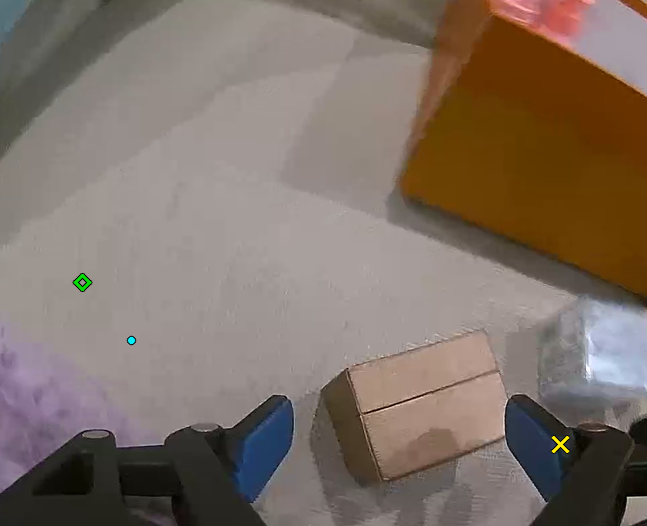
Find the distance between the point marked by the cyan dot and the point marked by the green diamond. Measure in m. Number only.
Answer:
0.041
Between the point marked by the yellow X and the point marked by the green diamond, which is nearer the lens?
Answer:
point marked by the yellow X
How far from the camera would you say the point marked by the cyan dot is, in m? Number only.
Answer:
0.221
